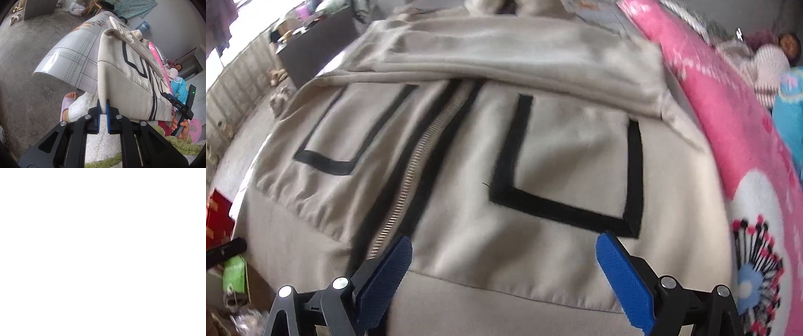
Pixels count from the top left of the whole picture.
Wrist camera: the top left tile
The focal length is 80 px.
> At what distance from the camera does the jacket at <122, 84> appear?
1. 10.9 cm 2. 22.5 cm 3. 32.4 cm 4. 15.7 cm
4. 15.7 cm
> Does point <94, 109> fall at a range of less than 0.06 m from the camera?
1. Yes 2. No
2. No
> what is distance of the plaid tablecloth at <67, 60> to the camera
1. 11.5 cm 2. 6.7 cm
1. 11.5 cm
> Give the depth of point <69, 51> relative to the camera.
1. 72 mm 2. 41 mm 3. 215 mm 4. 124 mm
4. 124 mm
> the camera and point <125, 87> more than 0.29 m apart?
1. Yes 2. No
2. No
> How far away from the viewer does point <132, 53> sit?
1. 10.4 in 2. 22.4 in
1. 10.4 in
